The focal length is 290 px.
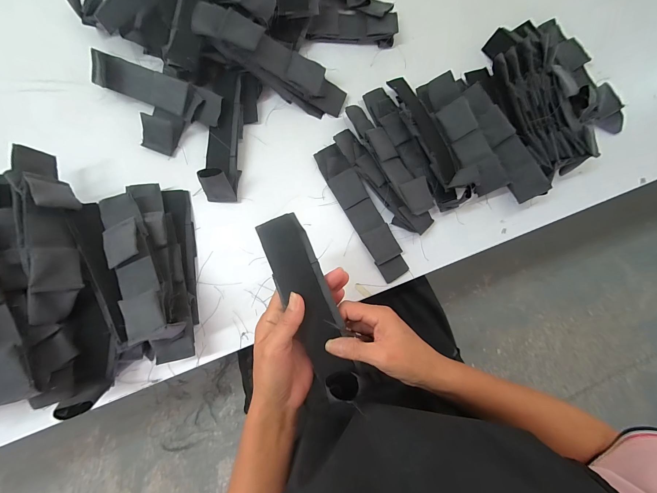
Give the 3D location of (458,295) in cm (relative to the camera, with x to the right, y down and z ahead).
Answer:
(56.9, 21.6, 125.1)

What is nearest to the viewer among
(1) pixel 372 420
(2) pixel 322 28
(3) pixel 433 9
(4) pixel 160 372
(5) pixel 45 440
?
(1) pixel 372 420

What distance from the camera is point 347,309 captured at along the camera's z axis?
0.284m

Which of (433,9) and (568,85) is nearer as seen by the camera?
(568,85)

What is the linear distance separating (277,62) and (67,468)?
1636mm

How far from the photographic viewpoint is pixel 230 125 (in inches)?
16.58

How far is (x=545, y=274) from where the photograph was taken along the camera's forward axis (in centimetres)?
129.1

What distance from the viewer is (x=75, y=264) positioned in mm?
336

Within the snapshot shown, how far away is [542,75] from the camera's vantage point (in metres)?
0.432

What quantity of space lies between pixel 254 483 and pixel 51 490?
1.545m

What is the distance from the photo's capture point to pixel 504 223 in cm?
46.8

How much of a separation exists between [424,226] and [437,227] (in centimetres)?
3.0

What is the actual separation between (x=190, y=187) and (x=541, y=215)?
580 mm

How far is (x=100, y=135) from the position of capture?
17.07 inches

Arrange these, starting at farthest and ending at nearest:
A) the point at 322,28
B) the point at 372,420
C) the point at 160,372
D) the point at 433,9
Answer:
the point at 433,9, the point at 322,28, the point at 160,372, the point at 372,420

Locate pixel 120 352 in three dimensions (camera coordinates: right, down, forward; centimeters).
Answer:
(-26.7, 13.6, 36.5)

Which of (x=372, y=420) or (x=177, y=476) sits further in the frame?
(x=177, y=476)

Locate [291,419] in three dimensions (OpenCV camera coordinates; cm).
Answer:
(-3.6, 16.5, 27.3)

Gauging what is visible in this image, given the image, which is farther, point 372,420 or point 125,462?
point 125,462

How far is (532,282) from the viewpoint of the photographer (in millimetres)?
1288

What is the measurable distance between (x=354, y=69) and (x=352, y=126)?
11.6cm

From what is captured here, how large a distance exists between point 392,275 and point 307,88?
30.9cm

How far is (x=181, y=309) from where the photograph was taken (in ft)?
1.229
